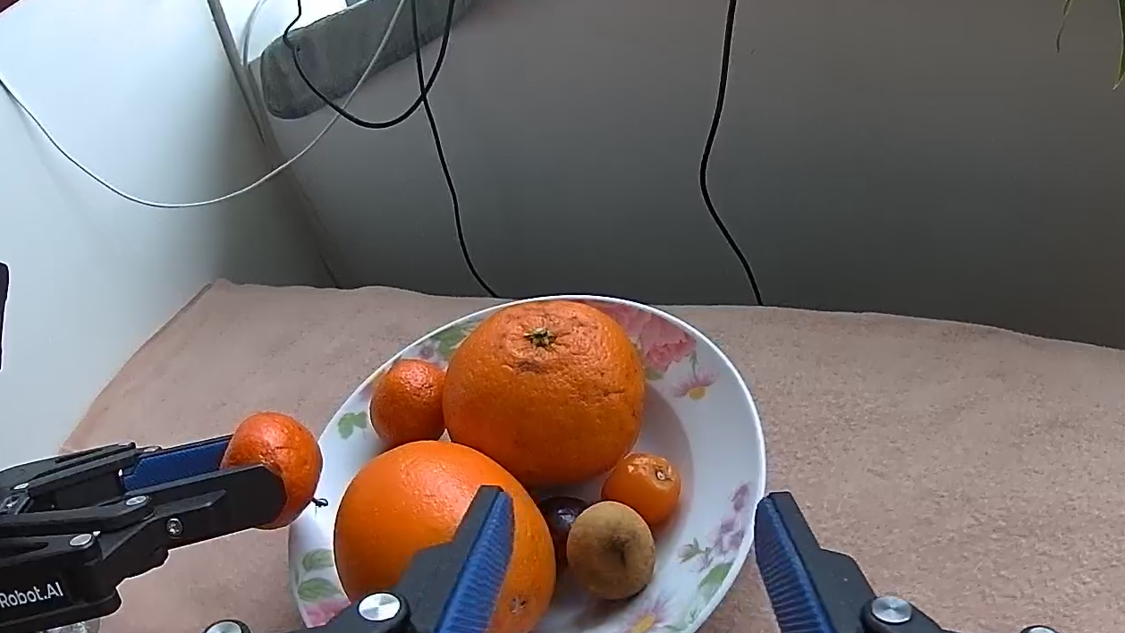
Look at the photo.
The nearer to the camera, of the small dark fruit located at (559, 509) and the brown fruit located at (608, 541), is the brown fruit.
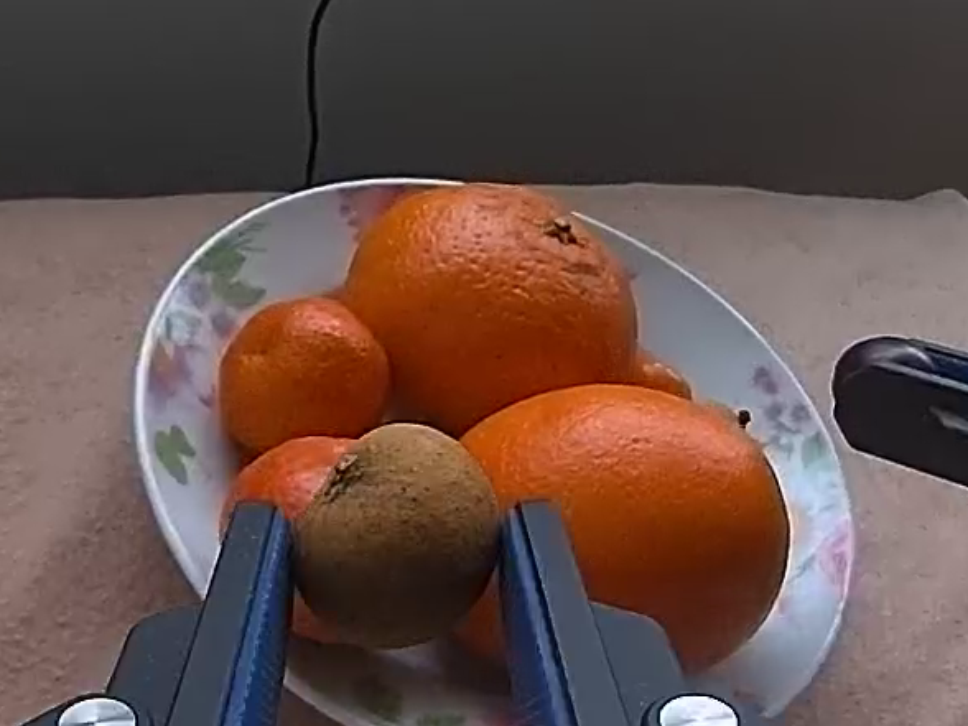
The nearer to the camera, of the small brown fruit located at (394, 560) and the floral plate located at (430, 702), is the small brown fruit.
